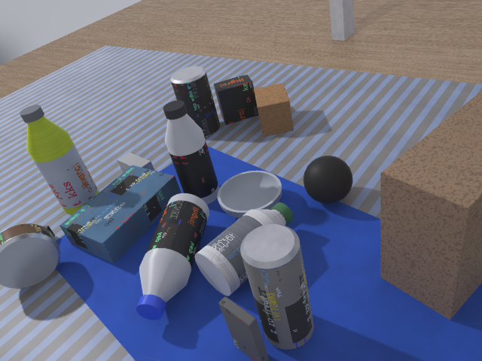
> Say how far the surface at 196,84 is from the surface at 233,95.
8.8 centimetres.
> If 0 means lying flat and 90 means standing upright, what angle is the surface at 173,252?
34°.
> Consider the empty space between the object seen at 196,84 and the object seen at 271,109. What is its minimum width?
7.8 centimetres.
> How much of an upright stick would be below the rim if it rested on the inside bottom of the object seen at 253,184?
2.7 centimetres.
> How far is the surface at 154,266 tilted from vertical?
63°.
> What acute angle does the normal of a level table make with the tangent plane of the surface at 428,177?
90°.
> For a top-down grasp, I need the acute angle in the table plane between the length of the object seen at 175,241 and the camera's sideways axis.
80°.
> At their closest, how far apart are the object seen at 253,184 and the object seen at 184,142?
1.8 centimetres.
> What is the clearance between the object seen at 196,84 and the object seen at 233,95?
1.1 centimetres.
